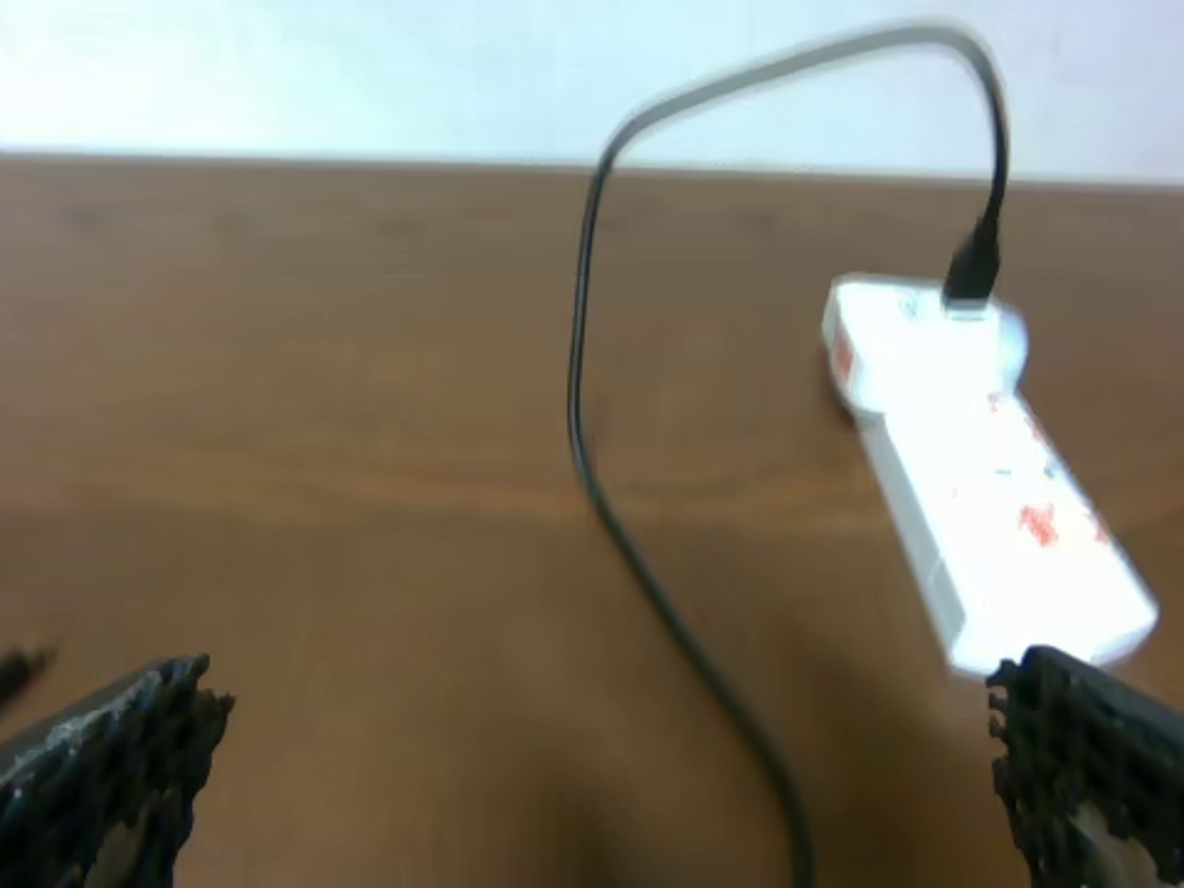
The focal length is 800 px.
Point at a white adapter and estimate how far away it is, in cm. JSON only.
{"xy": [1027, 580], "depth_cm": 24.0}
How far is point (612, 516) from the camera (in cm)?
29.9
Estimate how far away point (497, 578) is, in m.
0.277
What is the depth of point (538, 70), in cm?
53.4
